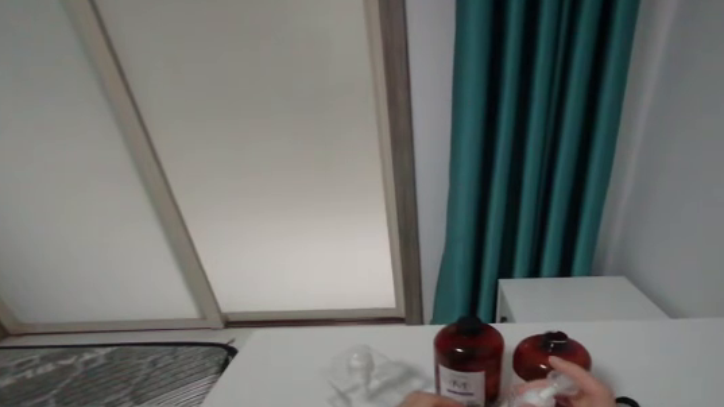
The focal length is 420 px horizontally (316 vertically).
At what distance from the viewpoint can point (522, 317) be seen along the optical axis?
106.3 cm

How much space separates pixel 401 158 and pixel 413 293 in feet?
2.23

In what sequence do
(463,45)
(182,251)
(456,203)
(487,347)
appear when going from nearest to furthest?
(487,347)
(463,45)
(456,203)
(182,251)

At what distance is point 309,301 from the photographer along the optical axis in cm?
184.6

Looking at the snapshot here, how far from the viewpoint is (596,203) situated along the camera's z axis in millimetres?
1159

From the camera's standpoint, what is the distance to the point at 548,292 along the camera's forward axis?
119.9 cm

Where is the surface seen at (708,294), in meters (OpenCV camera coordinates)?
(0.936, 0.322, 0.972)

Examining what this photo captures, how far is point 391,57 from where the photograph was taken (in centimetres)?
118.7

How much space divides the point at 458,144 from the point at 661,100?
609 mm

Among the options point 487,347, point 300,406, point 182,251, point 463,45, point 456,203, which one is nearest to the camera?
point 487,347

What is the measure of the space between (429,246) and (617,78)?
83.4 cm

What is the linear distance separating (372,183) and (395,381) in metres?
1.06

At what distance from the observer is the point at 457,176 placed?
120.9cm

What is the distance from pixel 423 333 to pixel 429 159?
2.682ft

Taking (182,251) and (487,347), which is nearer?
(487,347)

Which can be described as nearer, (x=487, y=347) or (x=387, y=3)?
(x=487, y=347)

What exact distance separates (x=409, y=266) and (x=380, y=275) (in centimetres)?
23.2

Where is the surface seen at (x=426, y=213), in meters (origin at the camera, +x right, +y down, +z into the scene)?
(0.211, 0.045, 1.364)

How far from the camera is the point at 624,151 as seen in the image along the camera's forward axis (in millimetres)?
1244

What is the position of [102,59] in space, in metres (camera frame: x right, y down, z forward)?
(-0.709, -0.523, 1.434)

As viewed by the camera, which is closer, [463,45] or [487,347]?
[487,347]

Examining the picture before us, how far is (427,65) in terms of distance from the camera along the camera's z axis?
3.741 feet

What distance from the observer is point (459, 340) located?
400 mm
